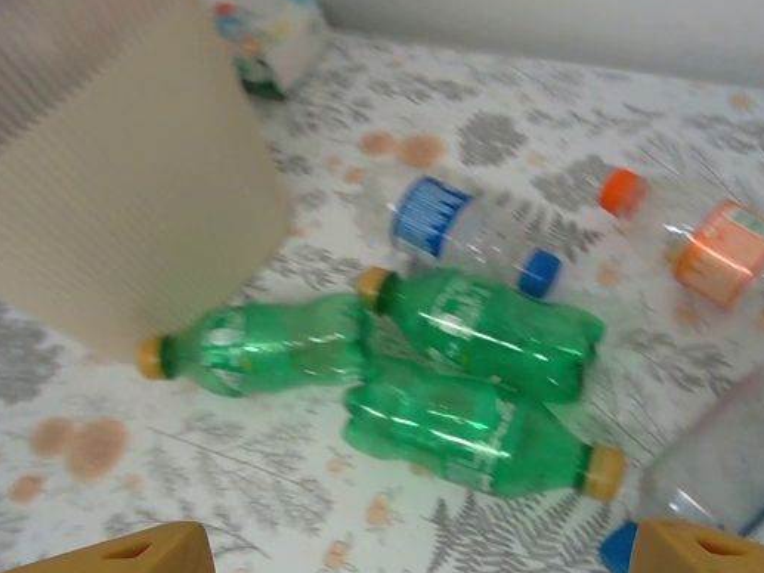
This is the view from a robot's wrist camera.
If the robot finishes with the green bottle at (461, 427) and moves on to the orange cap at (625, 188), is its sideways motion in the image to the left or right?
Right.
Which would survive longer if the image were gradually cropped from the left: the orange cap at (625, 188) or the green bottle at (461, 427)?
The orange cap.
